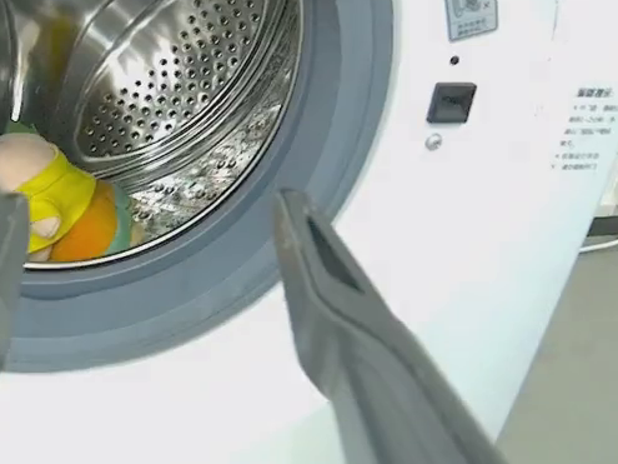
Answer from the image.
the spot at pixel (432,134) z-depth: 34.5 cm
the spot at pixel (391,43) distance from the spot at pixel (197,415): 25.9 cm
closer to viewer the spot at pixel (367,211) vs the spot at pixel (594,353): The spot at pixel (367,211)
the spot at pixel (43,171) depth value: 47.6 cm
the spot at pixel (431,59) to the spot at pixel (43,171) dist: 32.2 cm
the spot at pixel (594,353)–the spot at pixel (367,211) distance: 72.3 cm
